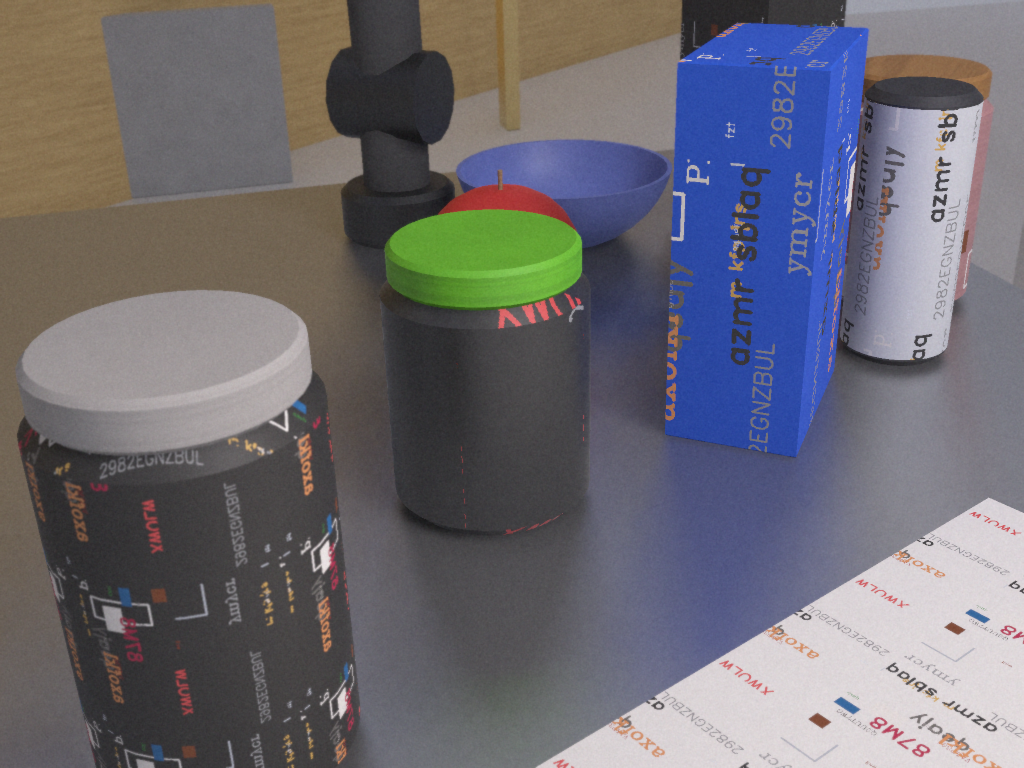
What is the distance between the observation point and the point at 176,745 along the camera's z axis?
12.30 inches

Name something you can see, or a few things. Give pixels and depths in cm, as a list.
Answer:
- jar (193,531): 28.5 cm

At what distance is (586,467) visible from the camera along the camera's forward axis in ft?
1.554

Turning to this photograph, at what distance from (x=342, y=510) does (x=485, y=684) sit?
0.124 m

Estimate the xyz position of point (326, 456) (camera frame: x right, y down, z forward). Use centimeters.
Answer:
(-5.0, 1.9, 31.5)

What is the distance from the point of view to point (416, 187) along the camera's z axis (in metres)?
0.767

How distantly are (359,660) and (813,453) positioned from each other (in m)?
0.226

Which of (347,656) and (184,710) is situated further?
(347,656)

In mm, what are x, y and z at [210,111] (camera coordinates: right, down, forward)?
(-776, -701, 3029)

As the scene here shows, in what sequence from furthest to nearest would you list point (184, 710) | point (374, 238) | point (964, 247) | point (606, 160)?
point (606, 160), point (374, 238), point (964, 247), point (184, 710)

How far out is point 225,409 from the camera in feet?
0.918

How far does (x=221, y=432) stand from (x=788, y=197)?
0.879 feet

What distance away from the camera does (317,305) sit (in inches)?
26.91

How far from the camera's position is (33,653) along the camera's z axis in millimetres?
404

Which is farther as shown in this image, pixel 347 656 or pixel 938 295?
pixel 938 295

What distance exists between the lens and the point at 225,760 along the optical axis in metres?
0.316

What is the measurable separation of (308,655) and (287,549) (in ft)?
0.118

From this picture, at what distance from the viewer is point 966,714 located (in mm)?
364
